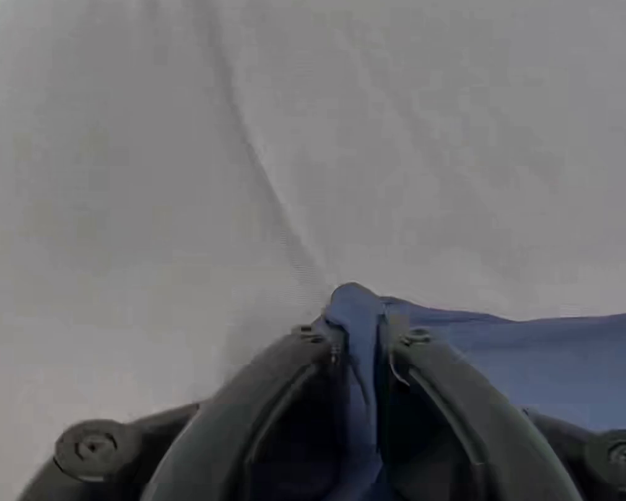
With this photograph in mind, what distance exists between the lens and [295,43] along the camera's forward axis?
17.5cm

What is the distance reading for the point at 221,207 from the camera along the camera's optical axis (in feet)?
0.482

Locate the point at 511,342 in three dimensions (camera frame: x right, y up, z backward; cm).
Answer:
(8.3, -4.4, -13.5)

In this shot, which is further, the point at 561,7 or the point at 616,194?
the point at 561,7

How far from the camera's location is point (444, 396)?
71 millimetres

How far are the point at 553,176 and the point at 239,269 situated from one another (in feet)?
0.510

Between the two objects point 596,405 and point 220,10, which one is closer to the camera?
point 596,405

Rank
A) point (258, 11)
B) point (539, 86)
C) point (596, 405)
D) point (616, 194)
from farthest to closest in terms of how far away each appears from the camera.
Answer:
point (258, 11) → point (539, 86) → point (616, 194) → point (596, 405)

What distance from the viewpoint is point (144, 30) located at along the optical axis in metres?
0.183

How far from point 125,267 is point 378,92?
0.477 feet

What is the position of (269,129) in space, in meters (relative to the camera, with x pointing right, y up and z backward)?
(-0.021, 0.055, -0.157)

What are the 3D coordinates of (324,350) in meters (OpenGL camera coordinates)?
(0.002, -0.026, -0.091)

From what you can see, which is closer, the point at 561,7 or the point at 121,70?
the point at 121,70

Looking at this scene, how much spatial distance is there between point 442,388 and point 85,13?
1.032 feet

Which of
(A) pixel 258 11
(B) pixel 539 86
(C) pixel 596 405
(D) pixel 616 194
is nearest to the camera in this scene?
(C) pixel 596 405

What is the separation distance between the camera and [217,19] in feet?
0.603

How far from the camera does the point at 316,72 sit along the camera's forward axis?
0.168 meters

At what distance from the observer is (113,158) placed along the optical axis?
15.5 centimetres

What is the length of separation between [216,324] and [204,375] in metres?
0.021

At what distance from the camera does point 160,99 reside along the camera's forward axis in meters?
0.165

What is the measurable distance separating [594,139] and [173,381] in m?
0.245

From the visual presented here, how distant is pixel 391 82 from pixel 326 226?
0.087 m

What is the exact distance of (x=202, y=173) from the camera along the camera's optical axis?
0.497 feet
